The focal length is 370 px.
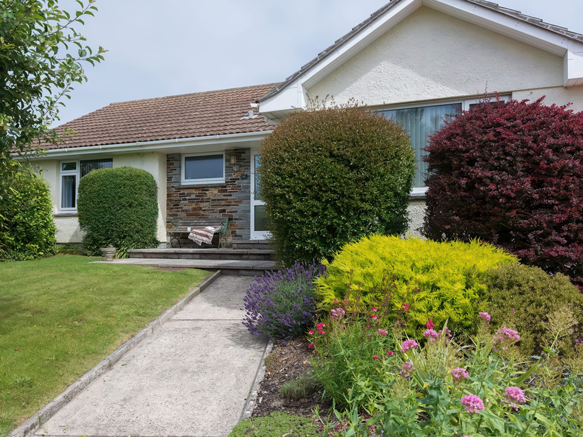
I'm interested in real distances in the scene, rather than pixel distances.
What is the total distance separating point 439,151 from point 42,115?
5065mm

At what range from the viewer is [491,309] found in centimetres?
326

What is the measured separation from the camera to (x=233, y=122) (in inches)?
447

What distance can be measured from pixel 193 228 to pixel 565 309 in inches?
388

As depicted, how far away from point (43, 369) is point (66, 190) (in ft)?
34.6

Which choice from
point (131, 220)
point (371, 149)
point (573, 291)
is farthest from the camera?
point (131, 220)

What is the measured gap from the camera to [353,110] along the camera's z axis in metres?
5.83

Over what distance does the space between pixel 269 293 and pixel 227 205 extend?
710 cm

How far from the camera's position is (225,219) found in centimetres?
1141

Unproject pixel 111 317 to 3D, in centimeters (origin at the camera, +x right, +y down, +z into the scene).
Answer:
(-245, 135, 511)

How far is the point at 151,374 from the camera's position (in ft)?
12.6

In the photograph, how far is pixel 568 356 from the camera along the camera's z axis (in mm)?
2662

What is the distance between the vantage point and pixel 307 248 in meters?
5.48

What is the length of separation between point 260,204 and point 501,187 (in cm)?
747

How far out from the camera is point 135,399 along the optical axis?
339 cm

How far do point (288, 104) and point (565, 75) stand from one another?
202 inches

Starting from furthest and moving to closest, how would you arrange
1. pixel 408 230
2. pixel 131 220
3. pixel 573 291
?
pixel 131 220, pixel 408 230, pixel 573 291

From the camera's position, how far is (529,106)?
16.0ft

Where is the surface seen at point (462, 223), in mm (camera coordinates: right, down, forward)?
(2173, 69, 4754)

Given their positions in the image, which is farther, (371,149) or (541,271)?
(371,149)

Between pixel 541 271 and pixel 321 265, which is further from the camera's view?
pixel 321 265

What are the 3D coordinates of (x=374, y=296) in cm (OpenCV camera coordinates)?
(80, 76, 364)

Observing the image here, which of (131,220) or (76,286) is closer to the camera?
(76,286)
